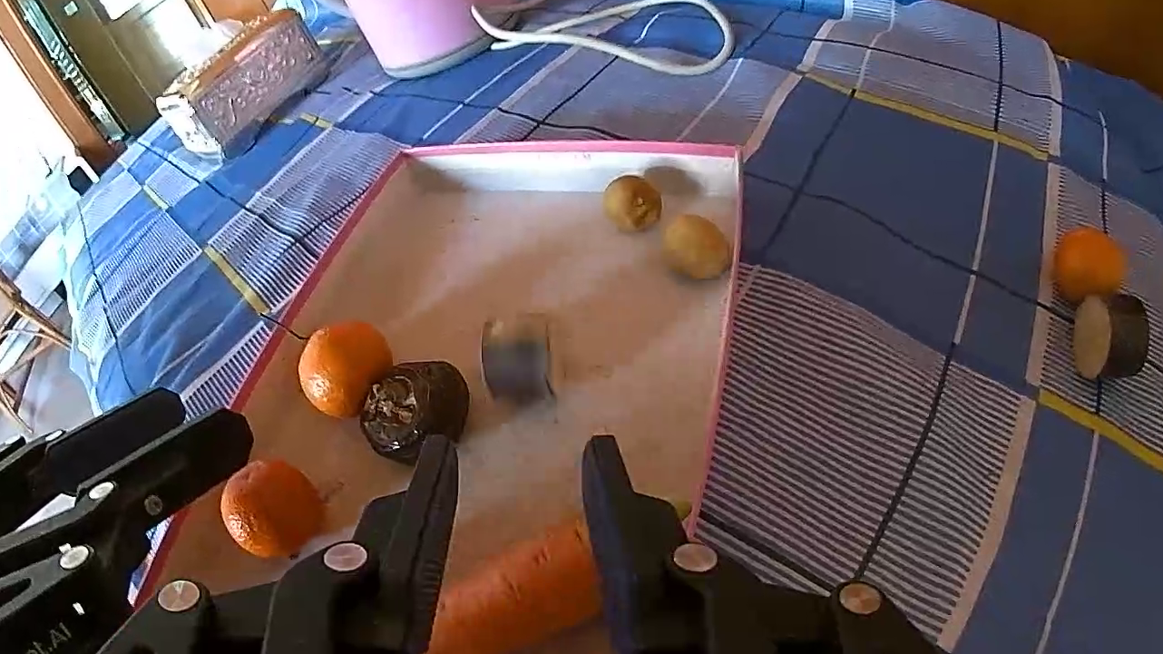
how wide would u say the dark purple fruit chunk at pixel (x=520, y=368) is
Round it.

Approximately 1 in

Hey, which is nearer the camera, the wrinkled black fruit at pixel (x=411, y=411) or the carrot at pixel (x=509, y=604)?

The carrot

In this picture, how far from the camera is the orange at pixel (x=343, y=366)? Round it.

Approximately 8 in

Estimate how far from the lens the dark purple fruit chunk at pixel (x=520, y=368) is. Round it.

Approximately 8 in

